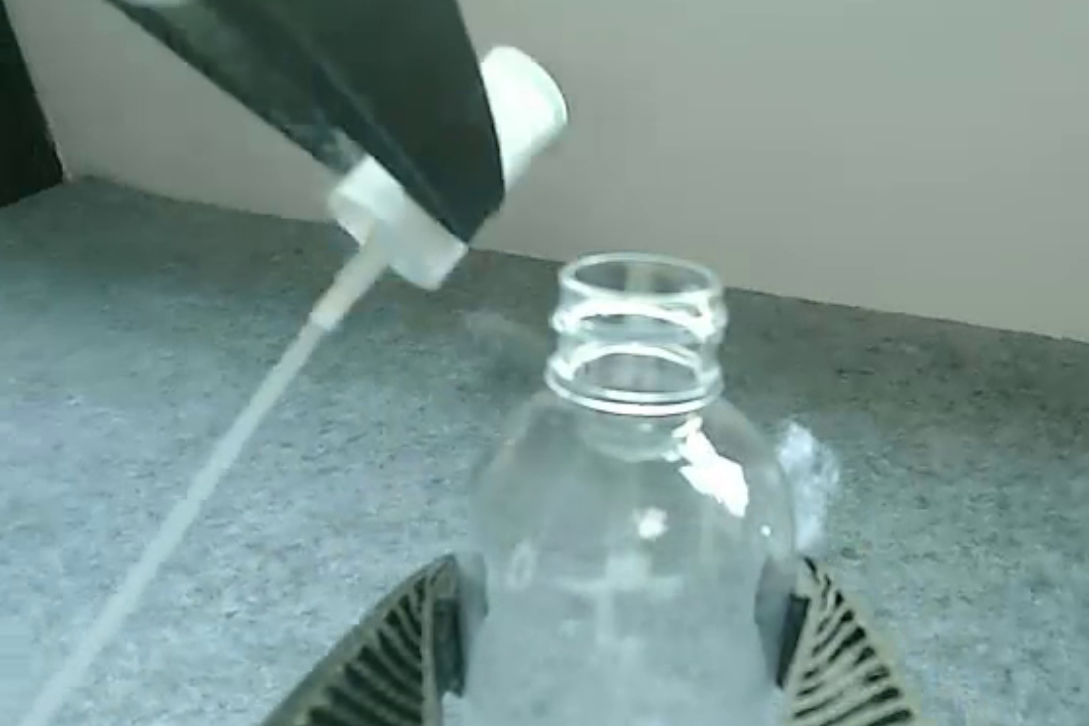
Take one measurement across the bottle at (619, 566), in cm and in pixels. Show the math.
Actual span ≈ 3.6 cm
Endpoints: (473, 561), (764, 572)
Span in the image = √((764 - 473)² + (572 - 561)²) = 291 px
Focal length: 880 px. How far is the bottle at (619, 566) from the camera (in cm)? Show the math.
Depth = focal length · actual span / span in the image = 880 · 3.6 / 291 = 10.9 cm
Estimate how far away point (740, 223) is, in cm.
45.7
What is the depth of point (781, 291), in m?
0.466
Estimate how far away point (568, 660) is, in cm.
10.7
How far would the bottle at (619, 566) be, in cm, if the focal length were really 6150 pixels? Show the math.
Depth = focal length · actual span / span in the image = 6150 · 3.6 / 291 = 76.1 cm
